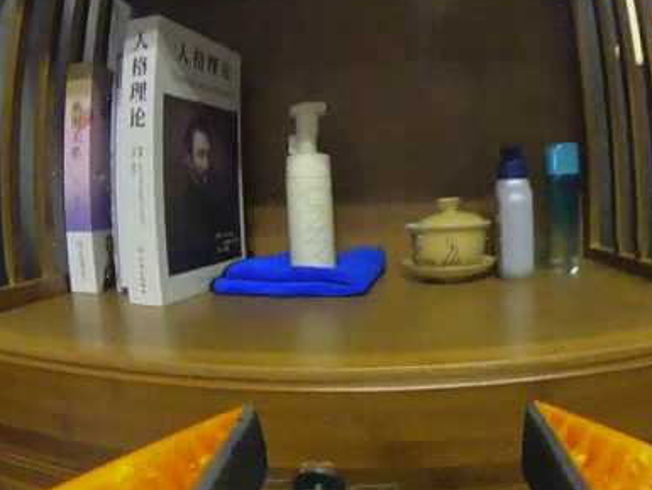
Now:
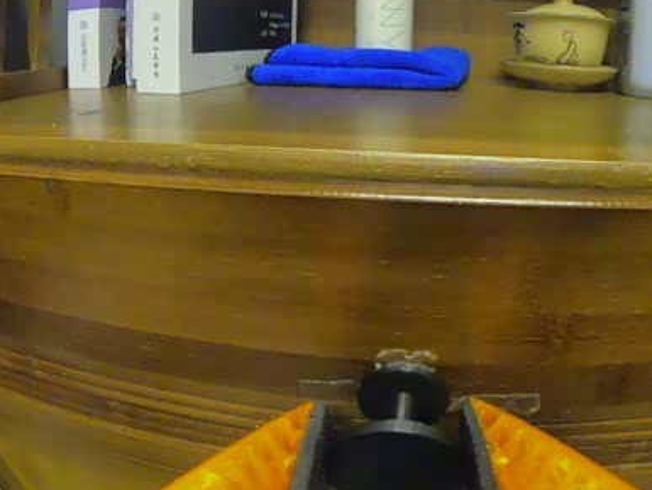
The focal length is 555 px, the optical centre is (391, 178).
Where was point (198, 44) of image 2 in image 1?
[173, 268]
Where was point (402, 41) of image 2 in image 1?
[326, 254]
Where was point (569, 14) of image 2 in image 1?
[452, 225]
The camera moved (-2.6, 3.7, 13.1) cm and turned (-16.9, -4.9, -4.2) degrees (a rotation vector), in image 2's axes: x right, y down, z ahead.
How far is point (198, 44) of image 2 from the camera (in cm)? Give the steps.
Match in image 1: (173, 268)
Lens distortion: too large to triangulate
Estimated depth ≈ 32.0 cm
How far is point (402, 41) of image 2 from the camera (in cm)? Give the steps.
Match in image 1: (326, 254)
Lens distortion: too large to triangulate
Estimated depth ≈ 39.9 cm
